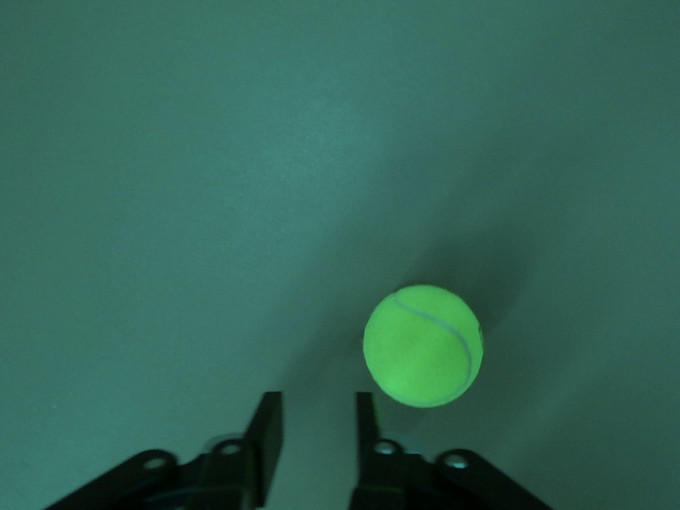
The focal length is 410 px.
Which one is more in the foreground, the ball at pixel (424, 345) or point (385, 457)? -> Point (385, 457)
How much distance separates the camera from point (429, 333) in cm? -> 16 centimeters
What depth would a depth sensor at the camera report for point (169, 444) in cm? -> 26 centimeters
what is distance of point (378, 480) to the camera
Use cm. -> 10 centimeters
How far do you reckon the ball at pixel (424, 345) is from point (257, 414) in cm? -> 7 centimeters
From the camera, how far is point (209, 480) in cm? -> 10 centimeters
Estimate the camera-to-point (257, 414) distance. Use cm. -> 14 centimeters
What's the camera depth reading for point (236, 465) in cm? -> 11 centimeters
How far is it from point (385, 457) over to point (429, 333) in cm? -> 6 centimeters
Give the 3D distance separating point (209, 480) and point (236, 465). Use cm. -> 1 centimeter
